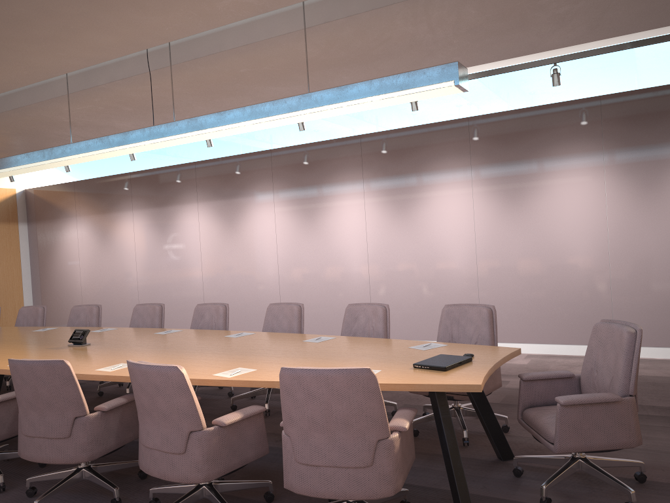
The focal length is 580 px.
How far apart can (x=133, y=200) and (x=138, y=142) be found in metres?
6.21

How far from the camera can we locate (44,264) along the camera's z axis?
38.7 feet

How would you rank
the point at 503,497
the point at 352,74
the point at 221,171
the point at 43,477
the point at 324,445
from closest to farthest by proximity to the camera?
the point at 324,445 < the point at 503,497 < the point at 43,477 < the point at 352,74 < the point at 221,171

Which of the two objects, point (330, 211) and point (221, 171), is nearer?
point (330, 211)

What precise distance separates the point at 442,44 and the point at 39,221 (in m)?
9.94

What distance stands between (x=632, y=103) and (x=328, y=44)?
3951mm

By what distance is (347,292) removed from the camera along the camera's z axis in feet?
27.7

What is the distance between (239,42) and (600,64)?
471cm

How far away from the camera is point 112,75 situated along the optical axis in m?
5.21

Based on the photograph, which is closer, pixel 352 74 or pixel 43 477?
pixel 43 477

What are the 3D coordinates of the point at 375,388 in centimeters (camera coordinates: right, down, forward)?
(19, 63, 267)

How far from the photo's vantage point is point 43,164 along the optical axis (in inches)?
207

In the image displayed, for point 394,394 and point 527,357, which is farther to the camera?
point 527,357

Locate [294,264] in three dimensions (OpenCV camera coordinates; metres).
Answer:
(-0.61, 0.20, 8.87)

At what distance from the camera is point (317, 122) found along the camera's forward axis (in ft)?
29.4

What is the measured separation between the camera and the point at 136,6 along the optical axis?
145 inches

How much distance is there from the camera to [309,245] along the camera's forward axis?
8733 mm

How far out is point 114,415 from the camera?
11.9 ft

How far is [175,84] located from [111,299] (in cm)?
659

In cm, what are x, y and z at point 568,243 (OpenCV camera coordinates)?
(280, -10, 696)

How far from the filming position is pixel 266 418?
17.0 ft

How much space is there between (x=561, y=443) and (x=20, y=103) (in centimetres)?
578

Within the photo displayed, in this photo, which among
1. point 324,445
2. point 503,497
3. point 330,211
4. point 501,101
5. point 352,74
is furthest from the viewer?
point 330,211
